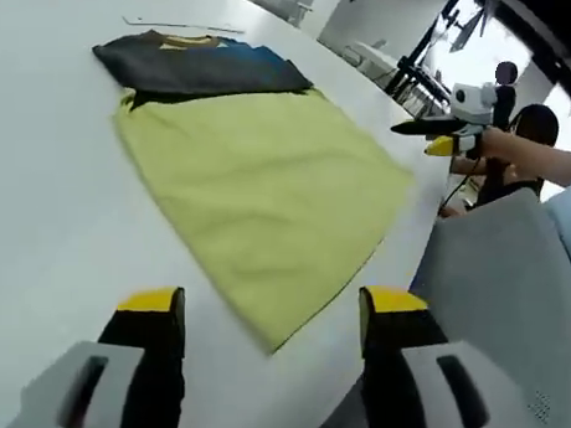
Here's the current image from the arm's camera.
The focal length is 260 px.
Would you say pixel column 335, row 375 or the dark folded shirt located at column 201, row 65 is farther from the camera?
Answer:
the dark folded shirt located at column 201, row 65
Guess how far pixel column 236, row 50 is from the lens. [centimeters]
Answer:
~37.8cm
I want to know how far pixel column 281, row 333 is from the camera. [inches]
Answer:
~6.1in
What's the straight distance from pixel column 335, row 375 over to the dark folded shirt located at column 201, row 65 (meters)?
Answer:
~0.371m
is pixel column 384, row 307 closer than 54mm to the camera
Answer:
no
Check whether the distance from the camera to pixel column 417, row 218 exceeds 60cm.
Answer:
no
